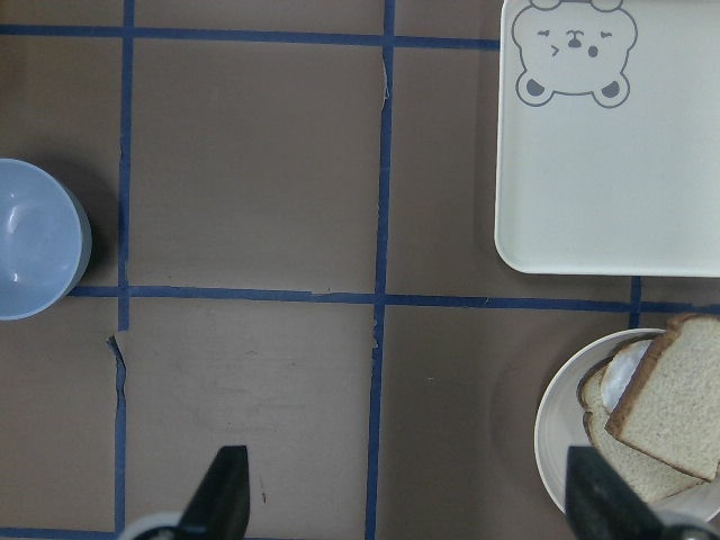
1. From the middle of the image, which direction, left or right, should a sideways sweep go so that it reaches the border having never met the plate near column 558, row 422?
[A] right
[B] left
B
2. Would the bread near column 666, row 415 survive a crop that discards everything to the left of the gripper?
[A] yes
[B] no
A
3. Taking max over x of the image's centre point and the plate near column 558, row 422, which would be picked, the object or the centre?
[A] the centre
[B] the object
B
